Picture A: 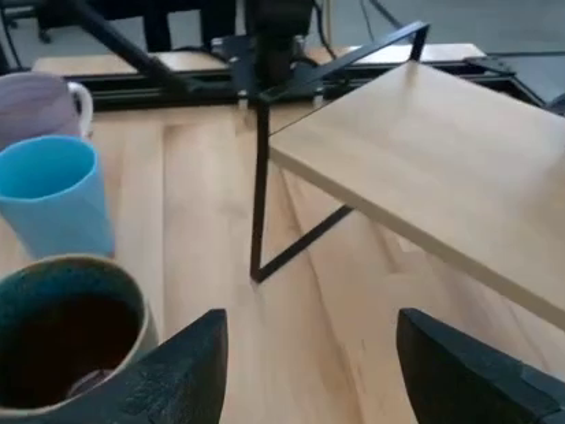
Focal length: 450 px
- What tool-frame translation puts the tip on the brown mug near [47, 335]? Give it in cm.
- 15.9 centimetres left / 9.7 centimetres down / 15.1 centimetres forward
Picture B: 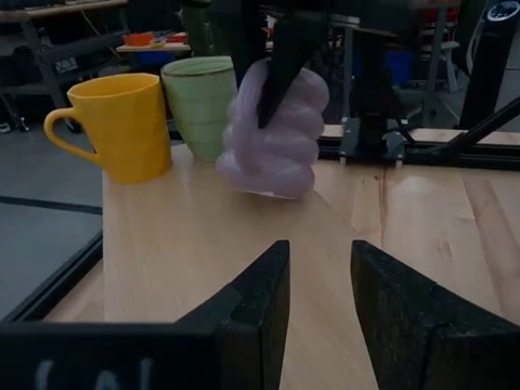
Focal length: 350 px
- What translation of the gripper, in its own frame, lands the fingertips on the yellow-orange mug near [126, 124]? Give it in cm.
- 17.5 centimetres left / 0.7 centimetres up / 24.8 centimetres forward
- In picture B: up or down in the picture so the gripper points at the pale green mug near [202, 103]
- up
